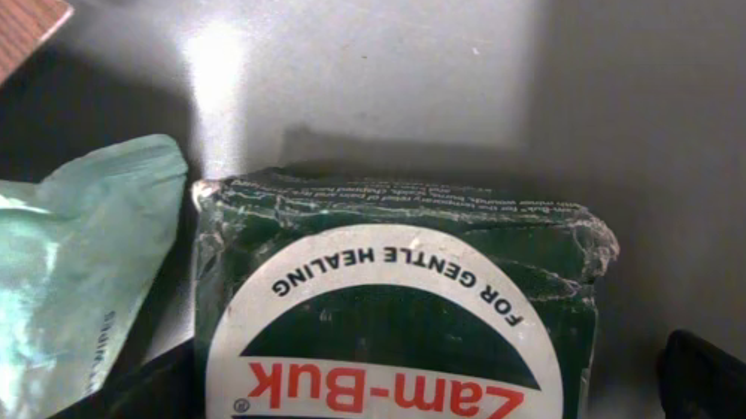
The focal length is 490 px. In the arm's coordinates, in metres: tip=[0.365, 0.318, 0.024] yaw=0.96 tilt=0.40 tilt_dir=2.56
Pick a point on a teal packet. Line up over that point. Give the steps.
Teal packet: at (69, 237)
Going straight down, the gripper lands at: (437, 360)
Offset right in the image ≈ -0.055 m
Offset up in the image ≈ 0.026 m
Image right, in the arm's axes = (cos(yaw), sin(yaw)) = (cos(0.96), sin(0.96)) = (0.574, 0.819)
Image up, in the arm's axes = (-sin(yaw), cos(yaw)) = (-0.819, 0.574)
Move = offset right · image right + offset up · image up = -0.055 · (0.574, 0.819) + 0.026 · (-0.819, 0.574) = (-0.053, -0.030) m
Target = tip + move = (0.365, 0.318) + (-0.053, -0.030) = (0.312, 0.288) m
Distance to move = √((-0.053)² + (-0.030)²) = 0.061 m
Lined up already (within 0.02 m)? 0.061 ≥ 0.02, so no
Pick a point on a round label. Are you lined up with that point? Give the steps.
Round label: at (381, 343)
Going straight down, the gripper lands at: (437, 360)
Offset right in the image ≈ -0.008 m
Offset up in the image ≈ 0.013 m
Image right, in the arm's axes = (cos(yaw), sin(yaw)) = (cos(0.96), sin(0.96)) = (0.574, 0.819)
Image up, in the arm's axes = (-sin(yaw), cos(yaw)) = (-0.819, 0.574)
Move = offset right · image right + offset up · image up = -0.008 · (0.574, 0.819) + 0.013 · (-0.819, 0.574) = (-0.015, 0.001) m
Target = tip + move = (0.365, 0.318) + (-0.015, 0.001) = (0.350, 0.319) m
Distance to move = √((-0.015)² + 0.001²) = 0.015 m
Lined up (within 0.02 m)? 0.015 < 0.02, so yes
